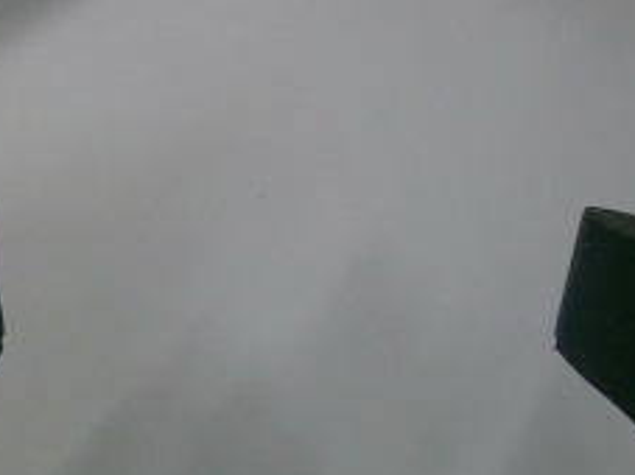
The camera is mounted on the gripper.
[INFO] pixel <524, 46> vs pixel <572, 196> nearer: Pixel <572, 196>
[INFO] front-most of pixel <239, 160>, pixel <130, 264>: Pixel <130, 264>
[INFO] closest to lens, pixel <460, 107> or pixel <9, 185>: Pixel <9, 185>
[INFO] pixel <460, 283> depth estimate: 0.16 m
